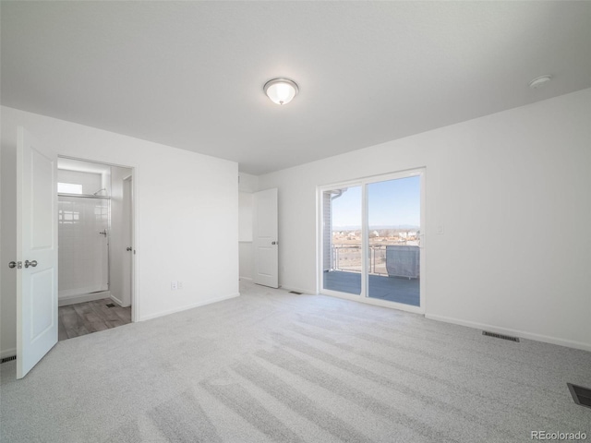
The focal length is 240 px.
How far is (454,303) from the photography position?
10.2ft

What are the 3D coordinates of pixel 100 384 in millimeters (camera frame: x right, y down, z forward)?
(-1571, 1311, 1948)

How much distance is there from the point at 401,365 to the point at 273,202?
374cm

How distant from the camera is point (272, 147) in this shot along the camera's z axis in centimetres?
386

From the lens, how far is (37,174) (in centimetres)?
234

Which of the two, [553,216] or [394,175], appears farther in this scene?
[394,175]

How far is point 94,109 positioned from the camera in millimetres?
2578

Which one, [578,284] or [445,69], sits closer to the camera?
[445,69]

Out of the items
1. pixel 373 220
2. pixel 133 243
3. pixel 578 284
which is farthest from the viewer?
pixel 373 220

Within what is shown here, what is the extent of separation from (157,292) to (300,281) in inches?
98.9

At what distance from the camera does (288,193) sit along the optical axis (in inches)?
202

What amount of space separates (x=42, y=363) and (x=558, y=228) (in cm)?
524

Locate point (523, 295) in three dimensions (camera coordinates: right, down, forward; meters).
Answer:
(2.50, 0.82, 2.66)

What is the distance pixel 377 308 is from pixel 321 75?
10.7ft

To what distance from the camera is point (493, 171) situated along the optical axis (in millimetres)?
2855

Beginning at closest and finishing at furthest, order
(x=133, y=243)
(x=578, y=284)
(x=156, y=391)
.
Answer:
1. (x=156, y=391)
2. (x=578, y=284)
3. (x=133, y=243)

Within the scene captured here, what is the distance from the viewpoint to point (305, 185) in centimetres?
484

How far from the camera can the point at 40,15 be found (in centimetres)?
148

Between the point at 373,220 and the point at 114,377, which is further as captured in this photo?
the point at 373,220

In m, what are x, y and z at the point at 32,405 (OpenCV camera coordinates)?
(-1.86, 1.30, 1.71)

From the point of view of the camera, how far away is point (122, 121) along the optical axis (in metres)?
2.87

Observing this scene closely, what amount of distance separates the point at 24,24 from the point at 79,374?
8.66 feet

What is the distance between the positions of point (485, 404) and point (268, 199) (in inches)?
175
